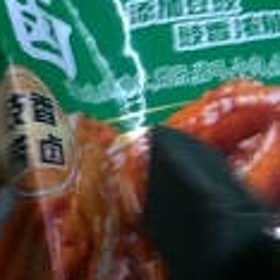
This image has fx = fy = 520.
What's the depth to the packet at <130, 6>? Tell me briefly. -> 0.116m.
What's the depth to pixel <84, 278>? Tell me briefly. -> 0.087m.
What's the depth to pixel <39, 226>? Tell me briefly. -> 0.084m.
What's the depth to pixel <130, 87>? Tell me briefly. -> 0.107m.
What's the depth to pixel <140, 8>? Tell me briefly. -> 0.117m.
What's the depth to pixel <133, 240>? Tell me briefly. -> 0.093m.
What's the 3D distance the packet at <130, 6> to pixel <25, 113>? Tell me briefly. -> It's about 0.040m.
